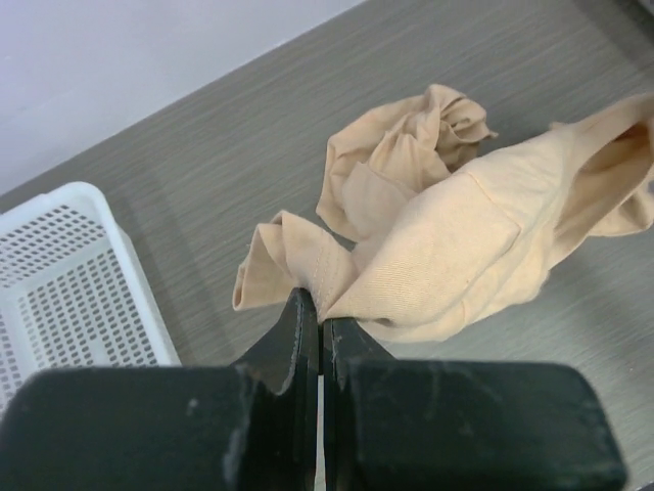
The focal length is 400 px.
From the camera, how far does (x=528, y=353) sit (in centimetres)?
47.3

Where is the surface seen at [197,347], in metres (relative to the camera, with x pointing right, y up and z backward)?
(-0.166, -0.127, -0.511)

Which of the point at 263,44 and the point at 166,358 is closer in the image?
the point at 166,358

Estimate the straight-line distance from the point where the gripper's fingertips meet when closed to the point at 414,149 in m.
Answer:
0.303

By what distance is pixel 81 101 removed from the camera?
502 millimetres

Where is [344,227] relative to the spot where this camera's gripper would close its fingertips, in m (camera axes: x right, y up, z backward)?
(0.024, 0.043, -0.350)

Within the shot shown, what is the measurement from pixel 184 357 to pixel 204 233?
0.532 ft

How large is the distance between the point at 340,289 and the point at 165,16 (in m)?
0.462

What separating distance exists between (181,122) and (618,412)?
666 mm

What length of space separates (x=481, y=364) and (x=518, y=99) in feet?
1.940

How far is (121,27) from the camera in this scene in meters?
0.439

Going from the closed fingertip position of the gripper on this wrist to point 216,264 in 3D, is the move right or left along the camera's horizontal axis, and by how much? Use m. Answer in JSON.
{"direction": "left", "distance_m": 0.144}

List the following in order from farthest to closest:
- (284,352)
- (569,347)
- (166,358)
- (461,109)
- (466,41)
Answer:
1. (466,41)
2. (569,347)
3. (461,109)
4. (166,358)
5. (284,352)

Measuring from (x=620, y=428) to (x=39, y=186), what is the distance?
32.07 inches

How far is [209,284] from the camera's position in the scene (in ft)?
1.721

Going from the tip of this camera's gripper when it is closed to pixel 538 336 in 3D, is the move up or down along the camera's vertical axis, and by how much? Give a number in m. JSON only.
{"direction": "down", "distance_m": 0.087}

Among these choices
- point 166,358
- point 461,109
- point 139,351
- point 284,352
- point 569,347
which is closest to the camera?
point 284,352

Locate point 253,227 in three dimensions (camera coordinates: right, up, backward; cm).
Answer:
(-9.8, 2.7, -53.3)

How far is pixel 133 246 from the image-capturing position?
1.785 ft

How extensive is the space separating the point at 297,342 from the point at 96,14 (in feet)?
1.572

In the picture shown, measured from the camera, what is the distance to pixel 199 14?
47.3cm

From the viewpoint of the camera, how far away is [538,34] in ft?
1.796

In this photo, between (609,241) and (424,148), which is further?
(609,241)

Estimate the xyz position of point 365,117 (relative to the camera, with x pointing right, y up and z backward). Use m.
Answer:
(0.047, 0.166, -0.509)

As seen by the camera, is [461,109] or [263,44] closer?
[461,109]

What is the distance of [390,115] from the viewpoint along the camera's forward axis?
503mm

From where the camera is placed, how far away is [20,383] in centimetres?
50.6
